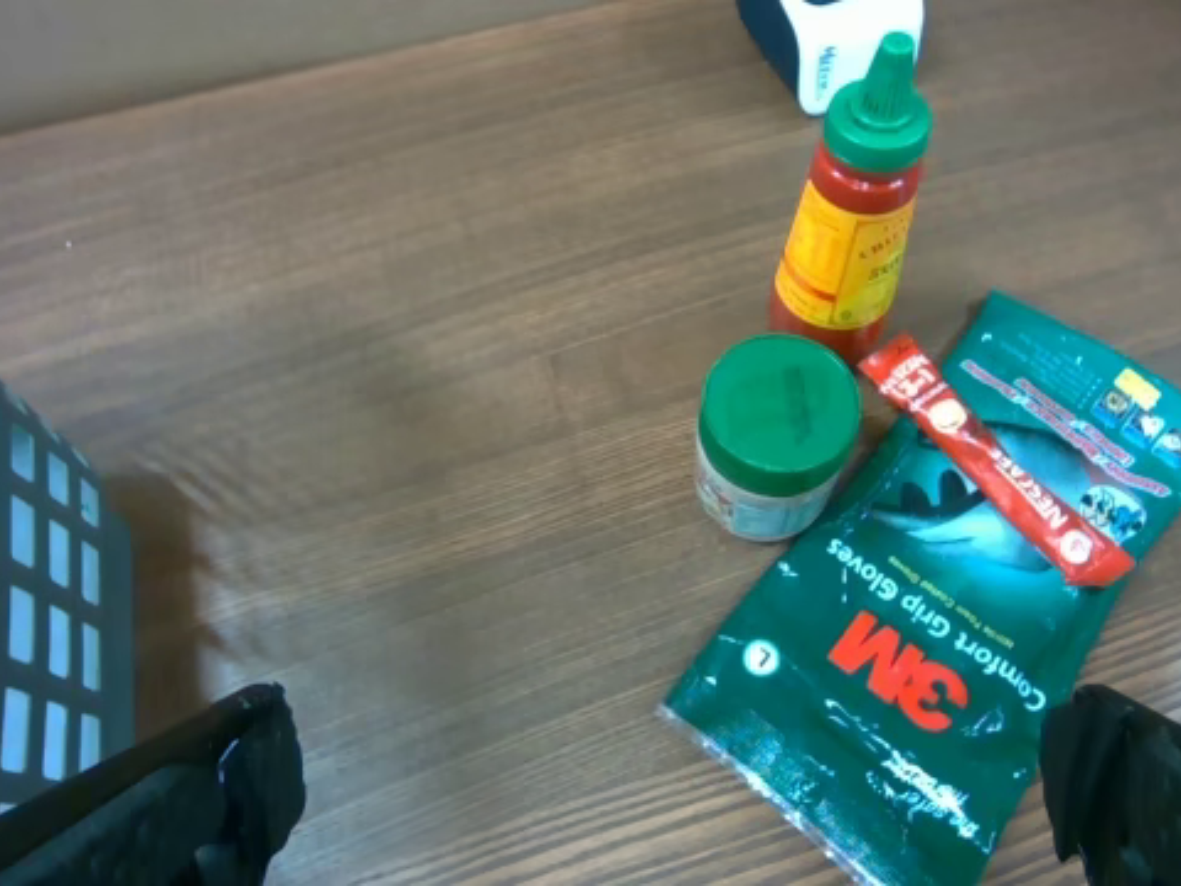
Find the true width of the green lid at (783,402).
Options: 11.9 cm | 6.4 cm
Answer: 6.4 cm
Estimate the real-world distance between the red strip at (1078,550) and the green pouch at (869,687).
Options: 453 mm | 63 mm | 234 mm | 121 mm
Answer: 121 mm
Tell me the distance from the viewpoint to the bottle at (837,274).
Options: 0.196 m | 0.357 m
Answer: 0.357 m
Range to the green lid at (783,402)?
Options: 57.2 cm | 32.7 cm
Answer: 32.7 cm
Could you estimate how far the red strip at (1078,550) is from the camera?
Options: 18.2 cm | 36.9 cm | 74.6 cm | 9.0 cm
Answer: 36.9 cm
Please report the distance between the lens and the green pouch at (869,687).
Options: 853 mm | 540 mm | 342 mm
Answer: 342 mm
